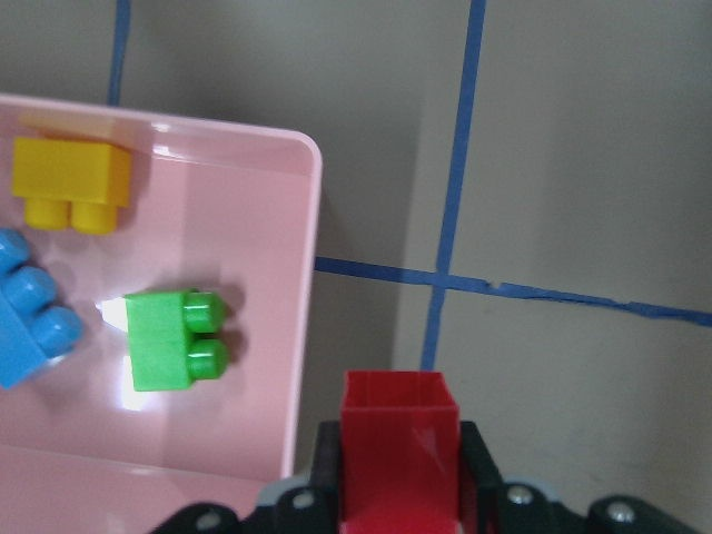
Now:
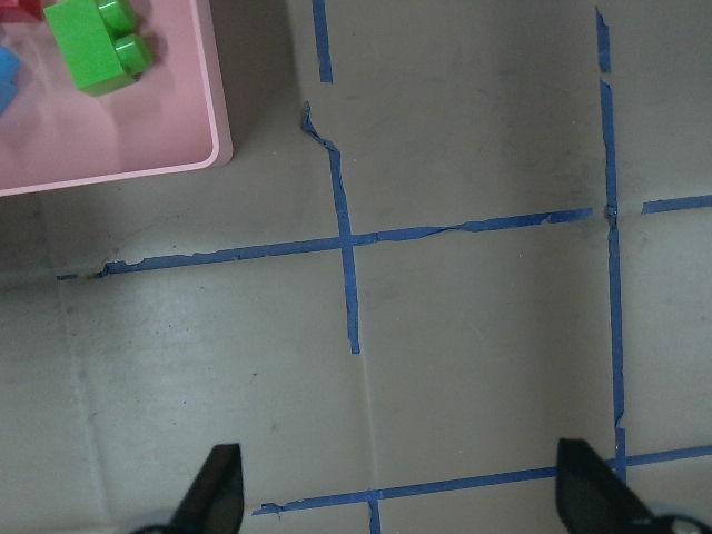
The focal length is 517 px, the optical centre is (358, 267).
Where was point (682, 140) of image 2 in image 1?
out of view
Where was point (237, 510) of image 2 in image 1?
on the gripper
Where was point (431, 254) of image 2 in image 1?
out of view
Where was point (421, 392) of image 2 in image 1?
out of view
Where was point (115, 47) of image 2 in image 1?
[188, 355]
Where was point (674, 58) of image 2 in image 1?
out of view
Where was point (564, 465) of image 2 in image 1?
on the gripper
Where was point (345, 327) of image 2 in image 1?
out of view
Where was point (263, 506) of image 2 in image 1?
out of view
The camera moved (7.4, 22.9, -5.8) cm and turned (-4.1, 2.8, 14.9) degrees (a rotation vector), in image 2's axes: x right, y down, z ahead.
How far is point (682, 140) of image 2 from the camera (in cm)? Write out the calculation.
Same point in image 1: out of view, so can't triangulate
Depth: about 45.6 cm
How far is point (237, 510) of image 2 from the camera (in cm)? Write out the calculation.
Same point in image 1: it moves with the camera, so can't triangulate
Depth: about 14.0 cm
